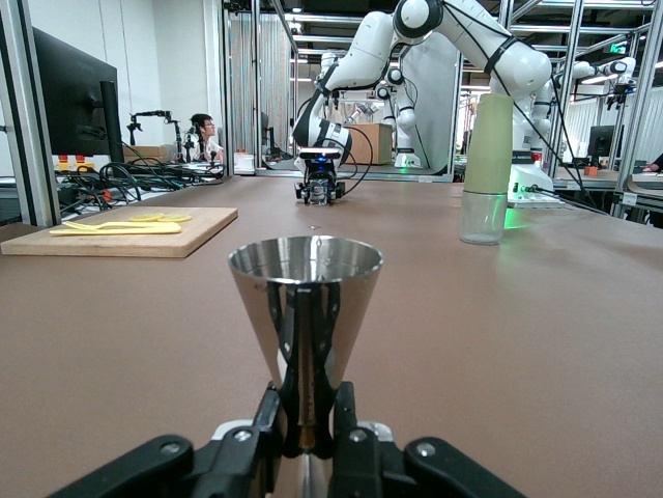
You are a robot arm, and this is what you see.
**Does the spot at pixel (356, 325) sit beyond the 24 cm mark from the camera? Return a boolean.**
False

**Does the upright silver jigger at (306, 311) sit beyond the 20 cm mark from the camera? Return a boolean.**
False

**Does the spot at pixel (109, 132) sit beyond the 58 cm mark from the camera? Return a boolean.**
True

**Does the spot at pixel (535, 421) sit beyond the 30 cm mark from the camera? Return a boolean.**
False

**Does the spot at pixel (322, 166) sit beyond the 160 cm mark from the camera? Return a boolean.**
False

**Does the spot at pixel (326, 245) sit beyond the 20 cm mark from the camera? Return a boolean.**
False

